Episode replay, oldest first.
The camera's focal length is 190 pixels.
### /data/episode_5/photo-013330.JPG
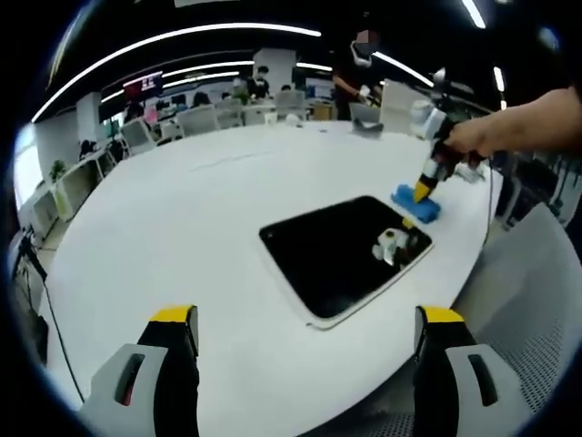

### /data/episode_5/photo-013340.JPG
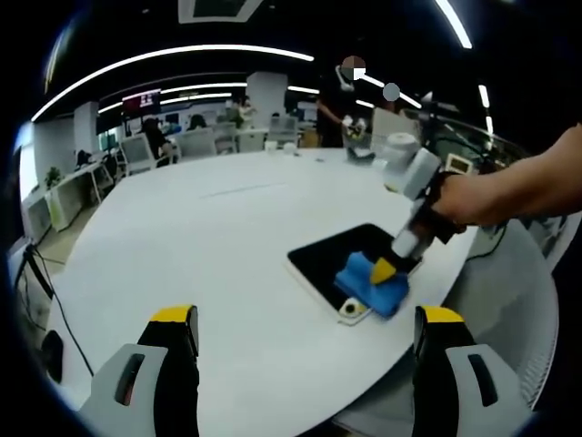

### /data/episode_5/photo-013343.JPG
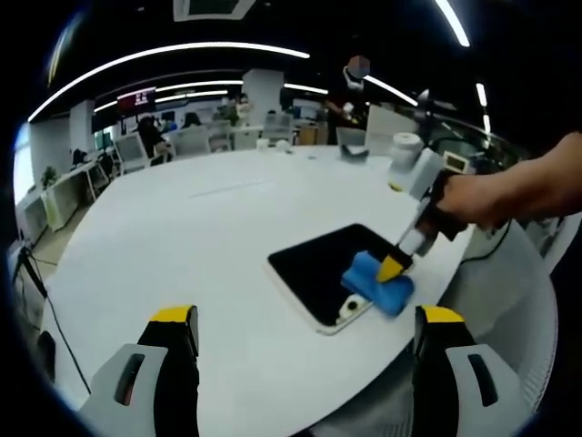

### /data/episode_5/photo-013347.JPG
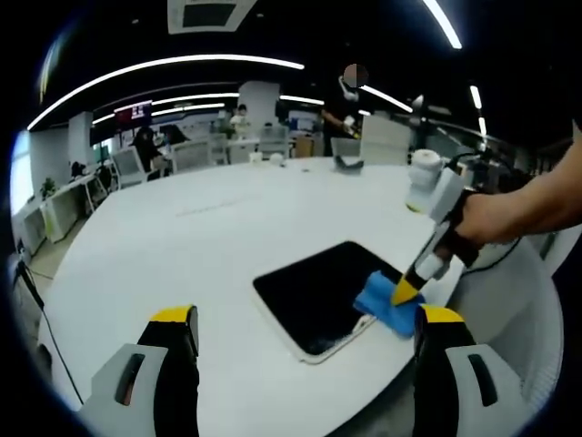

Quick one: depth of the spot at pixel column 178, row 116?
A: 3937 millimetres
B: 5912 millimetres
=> A
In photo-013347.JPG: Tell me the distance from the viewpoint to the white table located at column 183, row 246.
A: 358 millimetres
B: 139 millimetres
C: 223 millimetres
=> A
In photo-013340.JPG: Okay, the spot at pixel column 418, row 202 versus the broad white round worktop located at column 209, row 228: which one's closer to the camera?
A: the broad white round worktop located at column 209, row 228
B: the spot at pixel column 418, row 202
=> B
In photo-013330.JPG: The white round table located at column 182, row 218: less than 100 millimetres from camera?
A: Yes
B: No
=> B
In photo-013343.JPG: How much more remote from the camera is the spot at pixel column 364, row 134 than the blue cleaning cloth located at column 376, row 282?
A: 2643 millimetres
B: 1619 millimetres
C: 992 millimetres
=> C
